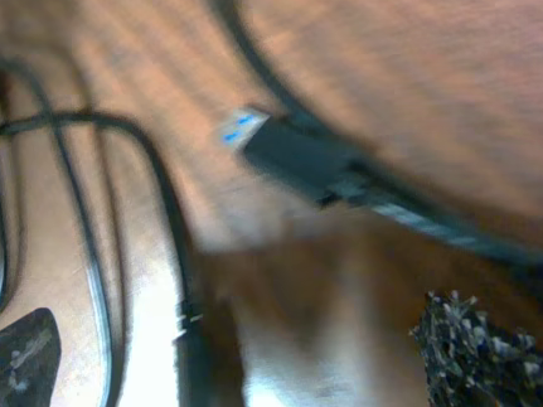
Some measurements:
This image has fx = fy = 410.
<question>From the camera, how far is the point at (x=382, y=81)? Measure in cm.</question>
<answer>10.6</answer>
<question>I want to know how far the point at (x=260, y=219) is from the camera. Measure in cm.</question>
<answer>11.5</answer>
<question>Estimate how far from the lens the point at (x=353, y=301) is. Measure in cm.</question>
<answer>10.6</answer>
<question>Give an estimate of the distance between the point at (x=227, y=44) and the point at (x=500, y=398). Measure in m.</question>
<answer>0.106</answer>
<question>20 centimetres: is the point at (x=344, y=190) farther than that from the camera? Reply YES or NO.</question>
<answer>NO</answer>
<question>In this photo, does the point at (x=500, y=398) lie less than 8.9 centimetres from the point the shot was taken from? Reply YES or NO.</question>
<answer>YES</answer>
